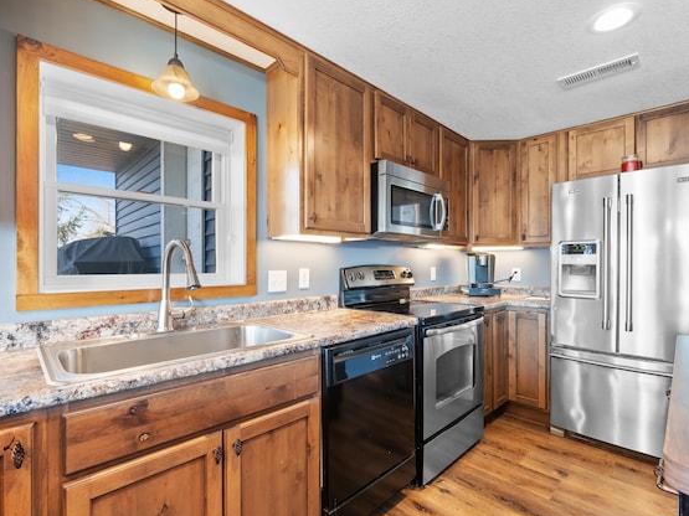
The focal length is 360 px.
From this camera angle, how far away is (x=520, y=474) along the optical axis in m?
2.11

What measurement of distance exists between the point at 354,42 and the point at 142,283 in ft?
5.13

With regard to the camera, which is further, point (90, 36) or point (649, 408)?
point (649, 408)

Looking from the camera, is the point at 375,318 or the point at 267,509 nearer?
the point at 267,509

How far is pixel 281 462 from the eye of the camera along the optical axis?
4.21ft

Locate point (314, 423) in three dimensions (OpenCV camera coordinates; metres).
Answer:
(-0.12, 0.65, 1.40)

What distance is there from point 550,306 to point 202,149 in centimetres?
256

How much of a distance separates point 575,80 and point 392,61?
1.16 meters

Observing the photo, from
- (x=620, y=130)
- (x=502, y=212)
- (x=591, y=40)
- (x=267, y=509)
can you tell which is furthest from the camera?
(x=502, y=212)

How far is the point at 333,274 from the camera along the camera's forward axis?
2.33 m

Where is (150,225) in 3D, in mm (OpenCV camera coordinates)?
(-932, -158, 1678)

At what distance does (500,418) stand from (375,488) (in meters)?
1.68

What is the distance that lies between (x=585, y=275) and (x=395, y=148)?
1.59m

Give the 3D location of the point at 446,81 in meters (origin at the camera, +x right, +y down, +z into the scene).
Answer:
(0.62, -1.09, 2.21)

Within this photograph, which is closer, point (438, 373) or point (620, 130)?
point (438, 373)

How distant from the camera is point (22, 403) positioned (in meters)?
0.78

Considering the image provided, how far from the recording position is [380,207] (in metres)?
2.20

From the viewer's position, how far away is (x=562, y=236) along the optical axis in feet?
8.36

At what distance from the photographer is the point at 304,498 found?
136 centimetres

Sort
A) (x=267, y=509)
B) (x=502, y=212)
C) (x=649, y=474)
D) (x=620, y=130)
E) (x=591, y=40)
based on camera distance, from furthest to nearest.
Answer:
(x=502, y=212)
(x=620, y=130)
(x=649, y=474)
(x=591, y=40)
(x=267, y=509)

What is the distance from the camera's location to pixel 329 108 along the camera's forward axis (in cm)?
198

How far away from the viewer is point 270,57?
183 cm

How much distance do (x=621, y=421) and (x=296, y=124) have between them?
2709 millimetres
